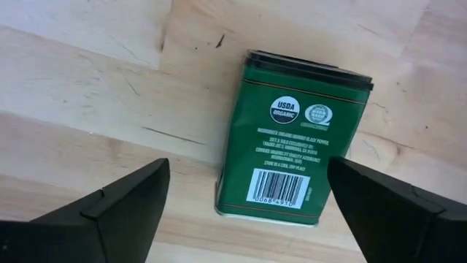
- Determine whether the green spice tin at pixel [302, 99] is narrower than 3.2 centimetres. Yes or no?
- no
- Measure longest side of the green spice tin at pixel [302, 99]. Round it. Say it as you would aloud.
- eight centimetres
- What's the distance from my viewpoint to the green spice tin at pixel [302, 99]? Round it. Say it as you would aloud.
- ten centimetres
